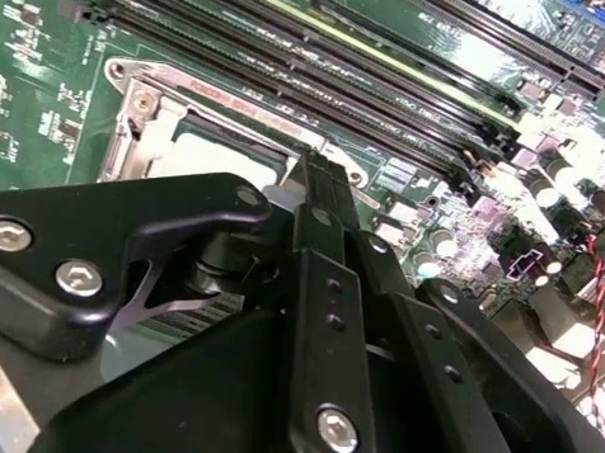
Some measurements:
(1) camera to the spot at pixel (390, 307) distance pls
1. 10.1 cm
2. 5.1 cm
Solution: 1
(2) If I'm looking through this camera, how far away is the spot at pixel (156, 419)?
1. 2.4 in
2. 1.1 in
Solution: 1
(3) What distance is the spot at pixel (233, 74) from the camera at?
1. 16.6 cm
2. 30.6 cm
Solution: 1
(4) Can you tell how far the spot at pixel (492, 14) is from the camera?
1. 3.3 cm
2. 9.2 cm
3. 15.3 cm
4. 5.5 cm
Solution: 3
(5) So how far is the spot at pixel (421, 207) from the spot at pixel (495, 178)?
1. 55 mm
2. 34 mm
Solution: 2
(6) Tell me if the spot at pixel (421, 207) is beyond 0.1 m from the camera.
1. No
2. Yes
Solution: 2
